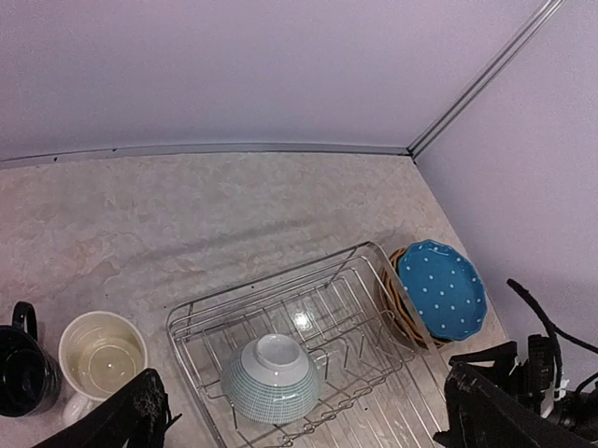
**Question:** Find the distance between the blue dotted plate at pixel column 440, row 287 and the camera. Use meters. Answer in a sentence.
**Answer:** The blue dotted plate at pixel column 440, row 287 sits about 0.544 m away.

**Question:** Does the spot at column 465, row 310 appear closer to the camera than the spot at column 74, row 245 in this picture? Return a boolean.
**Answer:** false

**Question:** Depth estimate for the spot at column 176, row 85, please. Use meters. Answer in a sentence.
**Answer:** The depth is 0.445 m.

